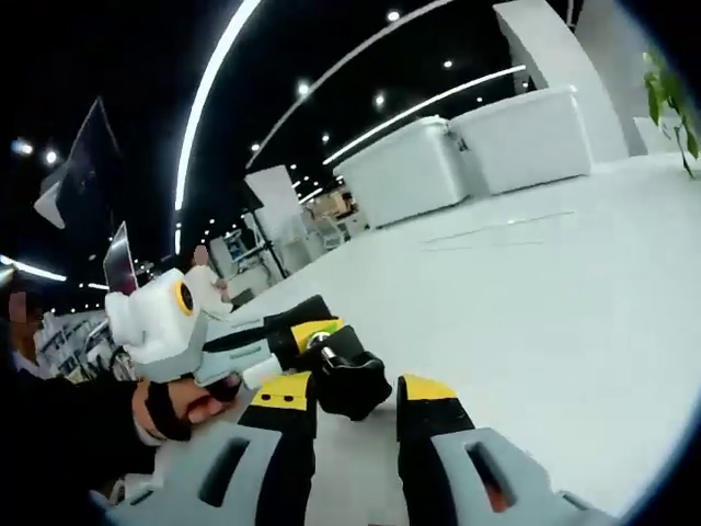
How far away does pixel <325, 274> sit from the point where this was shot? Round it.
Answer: 20 inches.
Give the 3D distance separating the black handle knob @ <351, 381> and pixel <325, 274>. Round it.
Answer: 17 inches.
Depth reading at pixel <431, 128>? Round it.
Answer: 22 inches.
